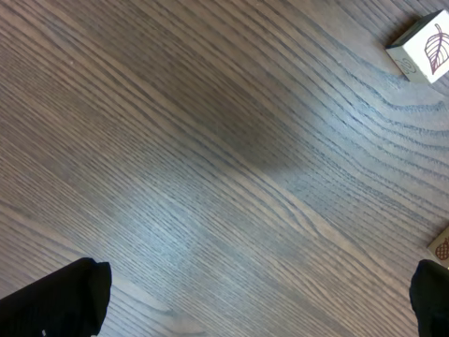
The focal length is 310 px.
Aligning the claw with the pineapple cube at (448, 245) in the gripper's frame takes 15.4 cm to the right and 8.2 cm down.
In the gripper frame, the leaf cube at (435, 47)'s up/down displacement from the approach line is 5.9 cm up.
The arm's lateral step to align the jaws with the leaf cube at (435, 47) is 11.0 cm to the right.
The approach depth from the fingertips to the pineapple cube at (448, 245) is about 11.1 cm.
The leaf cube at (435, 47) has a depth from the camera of 17.7 cm.
